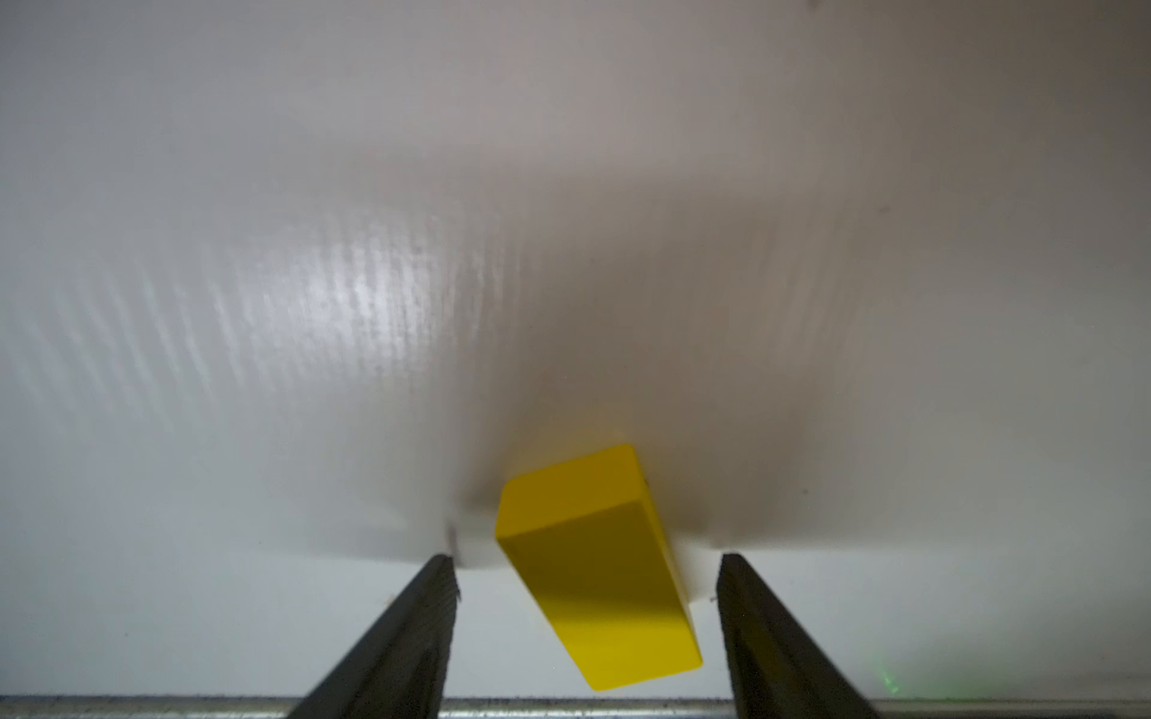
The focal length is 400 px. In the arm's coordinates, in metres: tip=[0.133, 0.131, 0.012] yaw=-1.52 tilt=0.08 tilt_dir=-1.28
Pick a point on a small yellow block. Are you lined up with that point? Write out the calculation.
Small yellow block: pixel (598, 560)
Where the gripper would land: (578, 586)
Offset right in the image ≈ 0.004 m
Offset up in the image ≈ 0.016 m
Image right, in the arm's axes = (cos(yaw), sin(yaw)) = (cos(-1.52), sin(-1.52)) = (0.051, -0.999)
Image up, in the arm's axes = (-sin(yaw), cos(yaw)) = (0.999, 0.051)
Move = offset right * image right + offset up * image up = 0.004 * (0.051, -0.999) + 0.016 * (0.999, 0.051) = (0.016, -0.003) m
Target = tip + move = (0.133, 0.131) + (0.016, -0.003) = (0.149, 0.128) m
Distance to move = sqrt(0.016^2 + (-0.003)^2) = 0.016 m
Lined up (within 0.02 m)? 0.016 < 0.02, so yes
